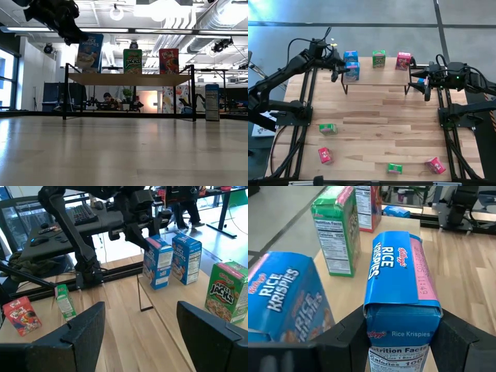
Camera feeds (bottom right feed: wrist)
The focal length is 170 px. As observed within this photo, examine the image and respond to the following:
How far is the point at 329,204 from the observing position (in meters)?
0.203

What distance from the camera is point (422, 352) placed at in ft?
0.297

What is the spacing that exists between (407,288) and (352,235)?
7.77 inches

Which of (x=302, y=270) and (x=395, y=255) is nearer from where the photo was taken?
(x=395, y=255)

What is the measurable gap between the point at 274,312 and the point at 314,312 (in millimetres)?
52

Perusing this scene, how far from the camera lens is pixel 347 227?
0.741 ft

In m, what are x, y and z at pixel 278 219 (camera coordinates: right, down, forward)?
(-1.284, -0.818, 2.407)

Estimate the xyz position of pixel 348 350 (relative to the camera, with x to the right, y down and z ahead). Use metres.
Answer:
(-0.008, 0.025, 0.058)

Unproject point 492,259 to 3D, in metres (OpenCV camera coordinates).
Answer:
(0.405, -0.067, 0.531)

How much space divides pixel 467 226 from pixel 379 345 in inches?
27.19

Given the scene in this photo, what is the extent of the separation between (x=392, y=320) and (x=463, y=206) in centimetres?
66.6

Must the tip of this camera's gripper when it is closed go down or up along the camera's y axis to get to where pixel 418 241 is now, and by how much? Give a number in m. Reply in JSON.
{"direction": "up", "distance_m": 0.045}

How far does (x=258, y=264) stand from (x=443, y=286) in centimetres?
43.8

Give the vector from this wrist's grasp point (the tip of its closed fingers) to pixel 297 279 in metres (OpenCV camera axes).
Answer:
(-0.073, -0.020, 0.018)

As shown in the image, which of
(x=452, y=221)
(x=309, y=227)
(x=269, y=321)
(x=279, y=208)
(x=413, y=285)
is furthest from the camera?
(x=279, y=208)

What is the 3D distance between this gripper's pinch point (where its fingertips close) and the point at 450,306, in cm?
36.3

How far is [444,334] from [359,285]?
21.2cm

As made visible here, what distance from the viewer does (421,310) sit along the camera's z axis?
0.075 m

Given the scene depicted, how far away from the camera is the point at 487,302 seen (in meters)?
0.419

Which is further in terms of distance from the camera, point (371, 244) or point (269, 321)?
point (371, 244)

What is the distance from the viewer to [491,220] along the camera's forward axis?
69.8 cm

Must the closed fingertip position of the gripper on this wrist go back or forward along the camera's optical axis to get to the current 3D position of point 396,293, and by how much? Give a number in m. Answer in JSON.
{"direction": "back", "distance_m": 0.030}

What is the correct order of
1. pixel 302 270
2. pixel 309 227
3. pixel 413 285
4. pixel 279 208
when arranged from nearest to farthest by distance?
pixel 413 285 < pixel 302 270 < pixel 309 227 < pixel 279 208

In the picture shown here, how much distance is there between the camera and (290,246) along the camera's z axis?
2006 millimetres

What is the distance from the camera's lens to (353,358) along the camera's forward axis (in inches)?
2.52

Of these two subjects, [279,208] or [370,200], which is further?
[279,208]

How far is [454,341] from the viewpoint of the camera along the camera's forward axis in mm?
64
